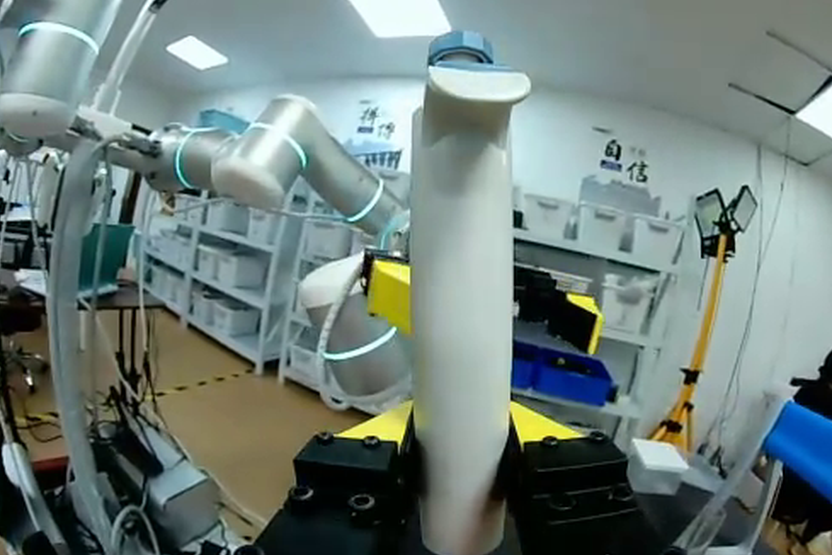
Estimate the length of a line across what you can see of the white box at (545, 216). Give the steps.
Real size ≈ 25.5 cm
Endpoints: (525, 213), (568, 221)
Apparent size = √((568 - 525)² + (221 - 213)²) = 44 px
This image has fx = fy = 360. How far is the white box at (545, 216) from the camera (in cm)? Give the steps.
Depth = focal length · real size / apparent size = 360 · 25.5 / 44 = 208.6 cm
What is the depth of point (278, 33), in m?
2.189
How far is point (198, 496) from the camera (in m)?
0.680
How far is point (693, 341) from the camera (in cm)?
210.9
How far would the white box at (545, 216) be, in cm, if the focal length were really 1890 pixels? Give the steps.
Depth = focal length · real size / apparent size = 1890 · 25.5 / 44 = 1095.3 cm
